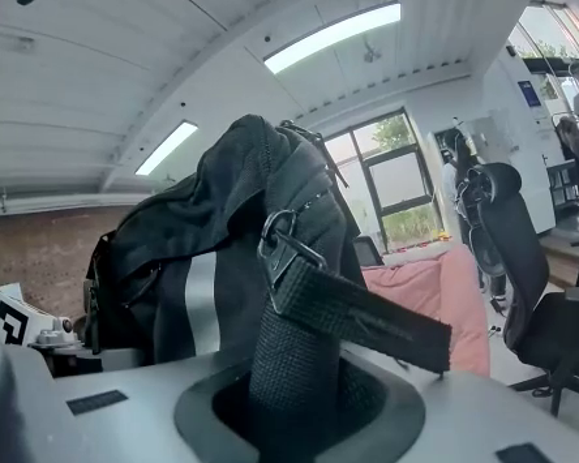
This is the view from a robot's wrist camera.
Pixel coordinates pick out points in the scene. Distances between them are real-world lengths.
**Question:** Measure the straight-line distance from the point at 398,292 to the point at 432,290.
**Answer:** About 0.4 feet apart.

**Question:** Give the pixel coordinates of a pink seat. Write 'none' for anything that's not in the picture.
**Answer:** 446,290

